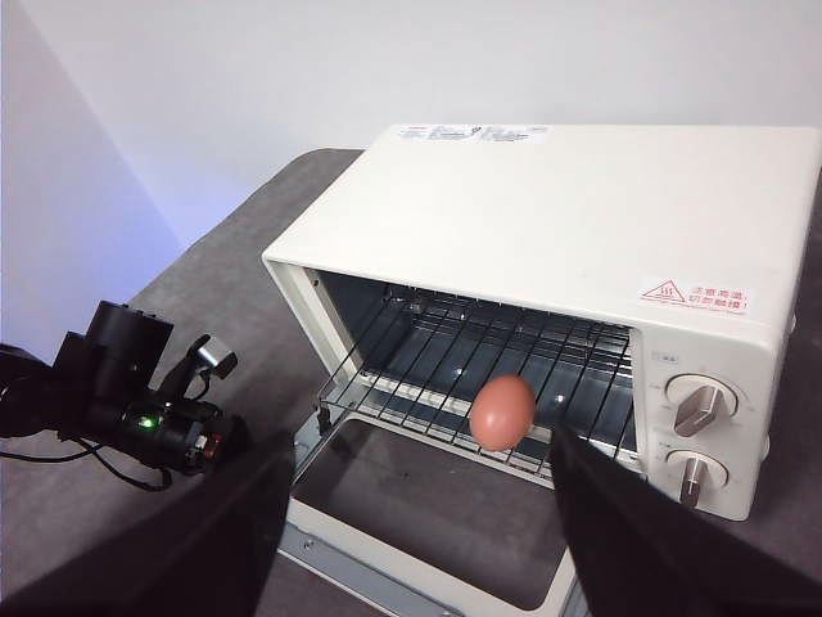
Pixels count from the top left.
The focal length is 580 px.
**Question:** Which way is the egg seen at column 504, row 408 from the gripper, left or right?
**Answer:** Right.

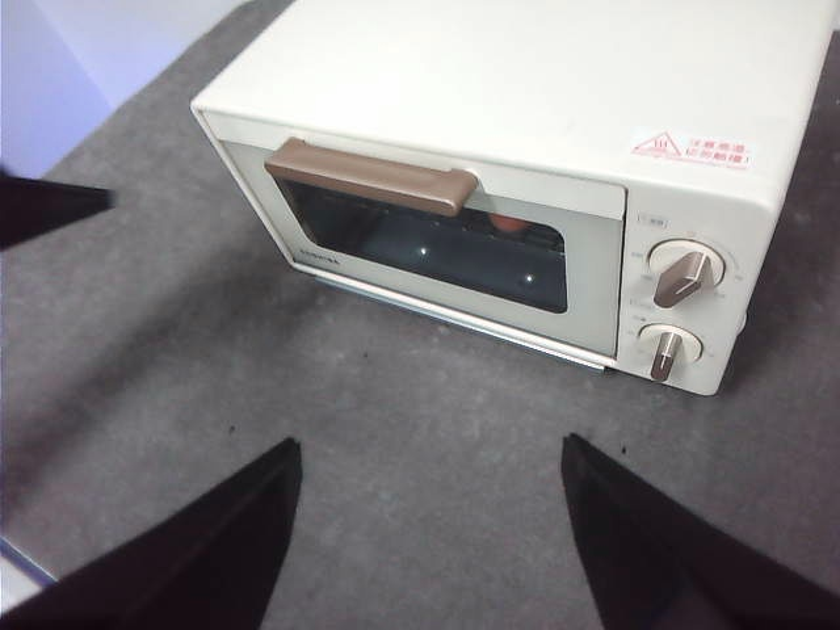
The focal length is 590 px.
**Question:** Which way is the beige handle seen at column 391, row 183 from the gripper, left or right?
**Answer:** Left.

